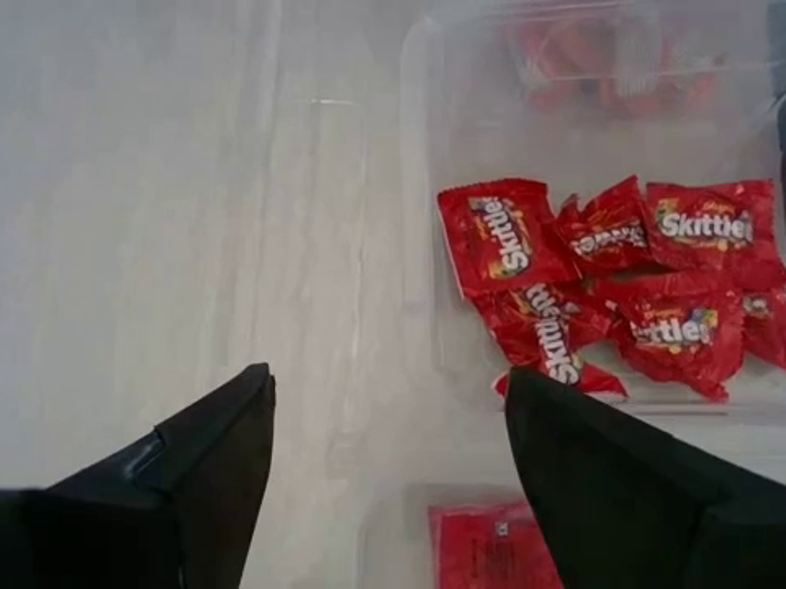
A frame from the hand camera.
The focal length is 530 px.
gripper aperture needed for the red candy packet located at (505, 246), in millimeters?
around 65 mm

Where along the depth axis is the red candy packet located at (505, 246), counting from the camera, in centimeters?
around 33.1 cm

